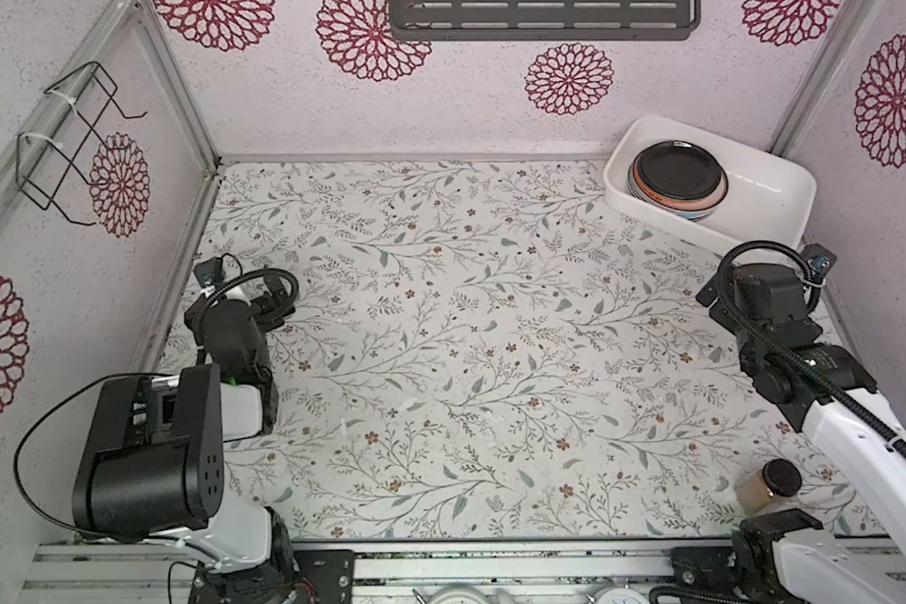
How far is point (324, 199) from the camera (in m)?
1.18
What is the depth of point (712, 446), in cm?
87.1
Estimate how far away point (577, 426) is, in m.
0.89
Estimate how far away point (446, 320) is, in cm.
100.2
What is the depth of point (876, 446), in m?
0.50
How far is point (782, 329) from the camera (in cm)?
61.0
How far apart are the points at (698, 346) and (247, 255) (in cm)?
80.0
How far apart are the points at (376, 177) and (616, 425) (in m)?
0.65
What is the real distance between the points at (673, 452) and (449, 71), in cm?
75.1
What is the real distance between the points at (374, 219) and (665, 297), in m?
0.55
